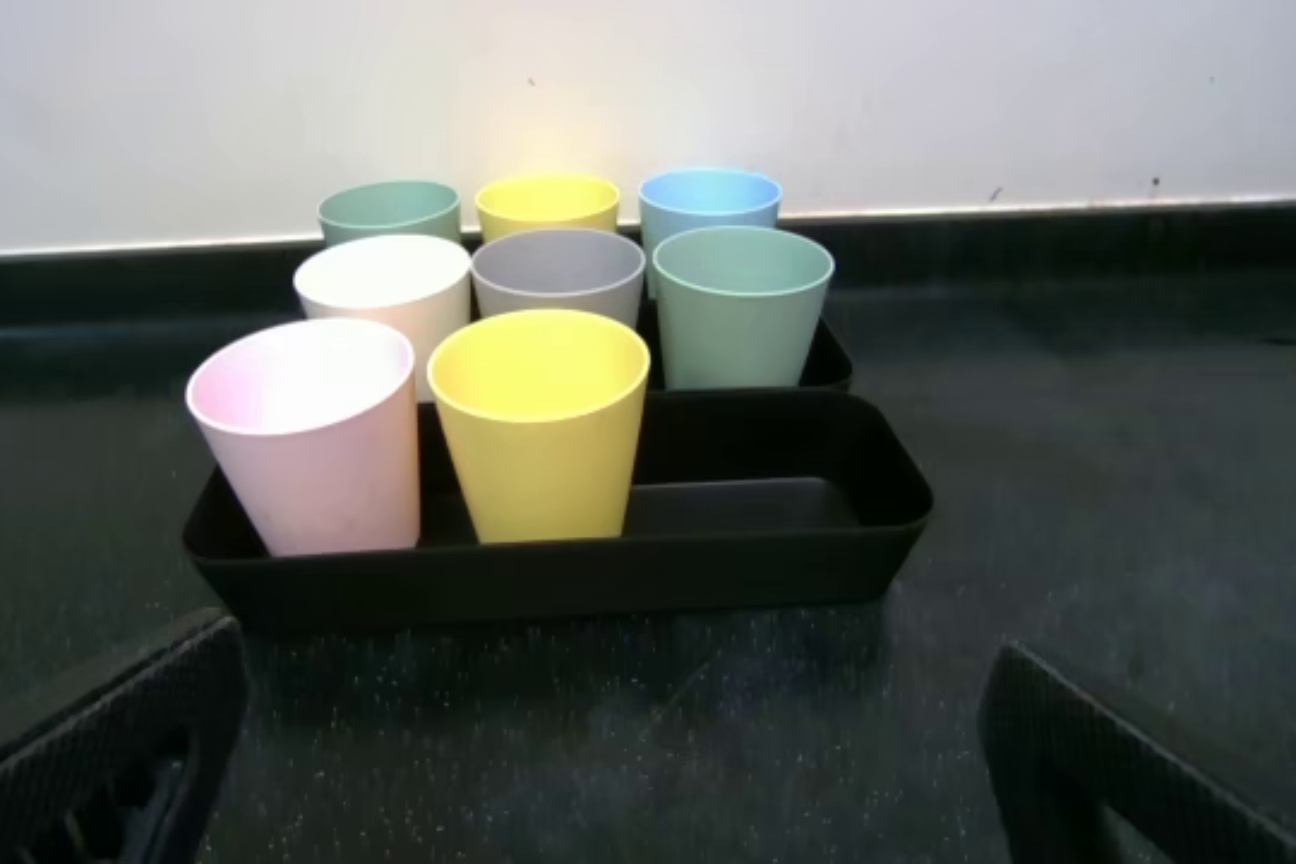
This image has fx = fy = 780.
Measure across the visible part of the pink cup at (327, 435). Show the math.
True size ≈ 6.8 cm
Edge pixels: (210, 444), (416, 429)
Apparent size = √((416 - 210)² + (444 - 429)²) = 207 px
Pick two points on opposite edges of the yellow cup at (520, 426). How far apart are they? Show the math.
True size ≈ 6.6 cm
Edge pixels: (442, 426), (637, 426)
Apparent size = 637 - 442 = 195 px
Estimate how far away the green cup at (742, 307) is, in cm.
33.6
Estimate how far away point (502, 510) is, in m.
0.275
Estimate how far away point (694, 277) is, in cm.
38.2
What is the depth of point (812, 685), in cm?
26.3
